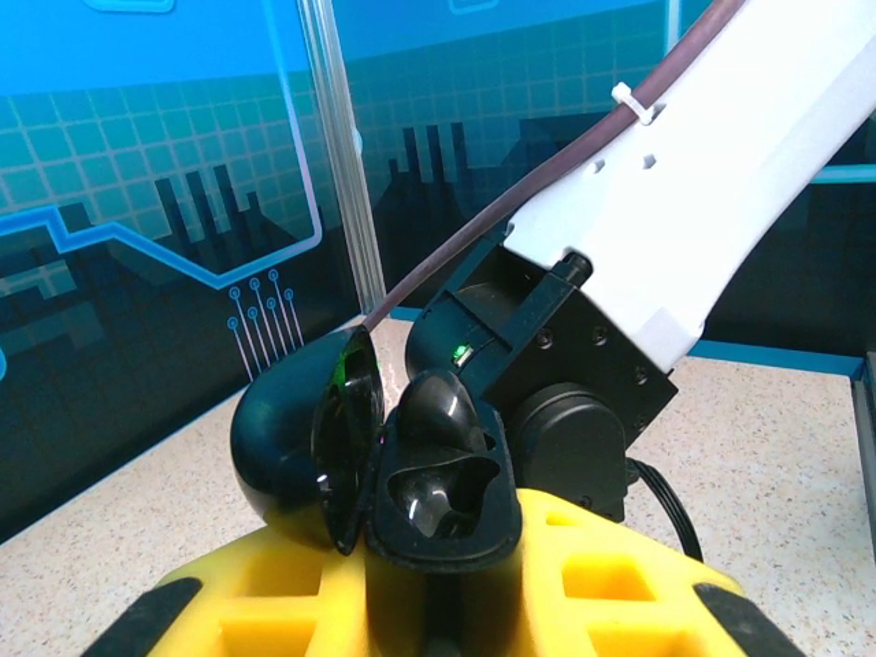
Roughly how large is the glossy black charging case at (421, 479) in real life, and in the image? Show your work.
Real size ≈ 3.8 cm
Opposite edges: (245, 391), (520, 529)
Size in the image = √((520 − 245)² + (529 − 391)²) = 308 px
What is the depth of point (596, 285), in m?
0.149
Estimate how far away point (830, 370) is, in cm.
60.6
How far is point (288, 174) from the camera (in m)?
0.808
